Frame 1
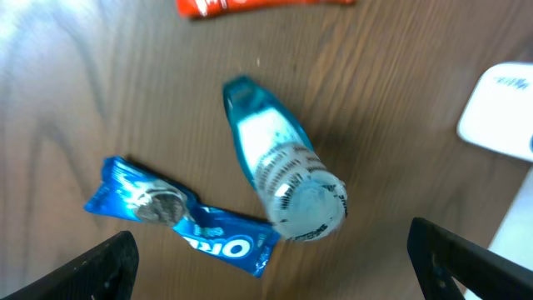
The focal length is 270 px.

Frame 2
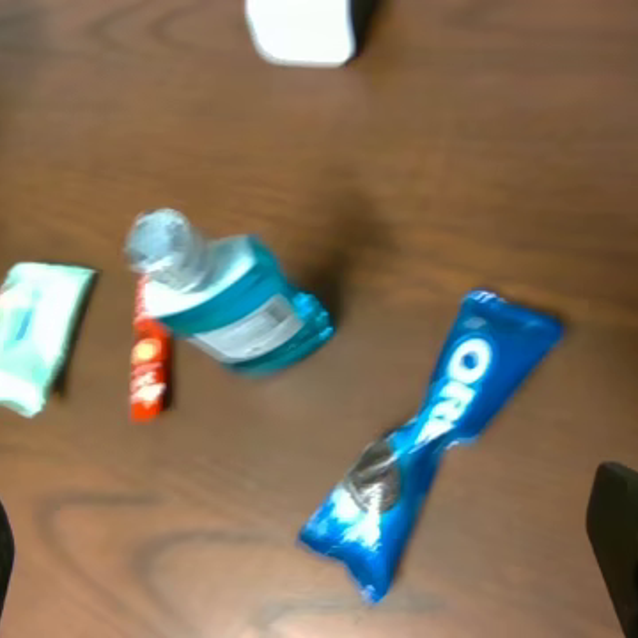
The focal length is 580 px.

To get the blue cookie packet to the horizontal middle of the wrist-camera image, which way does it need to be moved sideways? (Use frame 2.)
left

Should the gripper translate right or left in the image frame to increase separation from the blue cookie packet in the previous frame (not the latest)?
right

